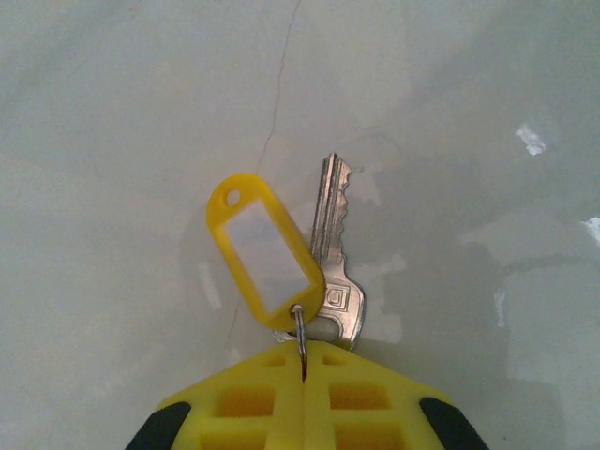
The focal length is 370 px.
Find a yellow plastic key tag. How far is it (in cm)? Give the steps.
Pixel: (276, 272)
Endpoints: (229, 269), (299, 233)
Span in the image = √((299 - 229)² + (269 - 233)²) = 79 px
Actual span ≈ 2.2 cm
Distance = focal length · actual span / span in the image = 370 · 2.2 / 79 = 10.3 cm
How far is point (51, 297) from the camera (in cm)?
12.7
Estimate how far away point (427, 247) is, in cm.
9.0
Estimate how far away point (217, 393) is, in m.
0.07
